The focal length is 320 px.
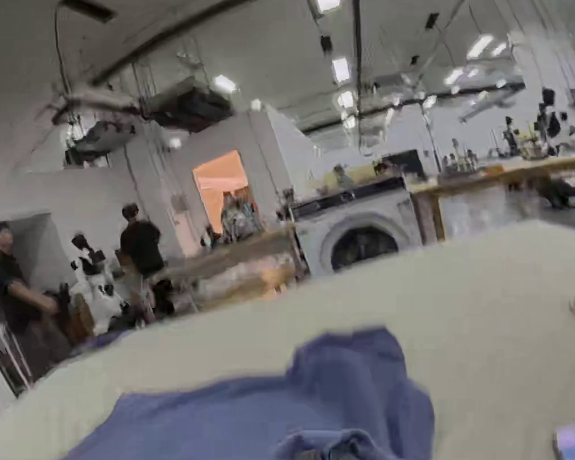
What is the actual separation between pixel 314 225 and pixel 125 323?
10.400ft

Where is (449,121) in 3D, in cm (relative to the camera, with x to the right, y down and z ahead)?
(389.1, -291.9, 731.1)

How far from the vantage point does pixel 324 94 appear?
26.950 ft

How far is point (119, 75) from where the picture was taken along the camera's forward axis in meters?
5.88

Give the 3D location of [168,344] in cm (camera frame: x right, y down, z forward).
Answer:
(-38.7, 34.4, 94.8)

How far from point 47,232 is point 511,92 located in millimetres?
9932

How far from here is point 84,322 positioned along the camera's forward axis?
14.312 ft

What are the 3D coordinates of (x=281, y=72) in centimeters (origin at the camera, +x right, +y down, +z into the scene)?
(-24.9, -426.5, 822.1)

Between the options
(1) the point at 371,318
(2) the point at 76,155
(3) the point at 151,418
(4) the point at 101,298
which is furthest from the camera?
(2) the point at 76,155

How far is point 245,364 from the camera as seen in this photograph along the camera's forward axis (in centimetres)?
61.8

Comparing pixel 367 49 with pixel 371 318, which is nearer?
pixel 371 318

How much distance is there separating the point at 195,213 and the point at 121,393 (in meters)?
6.59

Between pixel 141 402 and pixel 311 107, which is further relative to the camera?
pixel 311 107

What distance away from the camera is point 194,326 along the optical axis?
3.486 feet

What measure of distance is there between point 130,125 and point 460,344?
6936 millimetres

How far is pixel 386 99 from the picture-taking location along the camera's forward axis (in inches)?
310.82

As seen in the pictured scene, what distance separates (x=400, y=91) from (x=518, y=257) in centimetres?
834.3

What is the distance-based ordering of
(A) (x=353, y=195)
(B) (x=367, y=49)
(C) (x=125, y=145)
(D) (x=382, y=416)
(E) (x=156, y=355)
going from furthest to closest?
(B) (x=367, y=49), (C) (x=125, y=145), (A) (x=353, y=195), (E) (x=156, y=355), (D) (x=382, y=416)

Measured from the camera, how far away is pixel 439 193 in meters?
1.51

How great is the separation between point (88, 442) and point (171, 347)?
44.6 centimetres

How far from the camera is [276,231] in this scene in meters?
1.83

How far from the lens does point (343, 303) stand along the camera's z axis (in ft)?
2.57
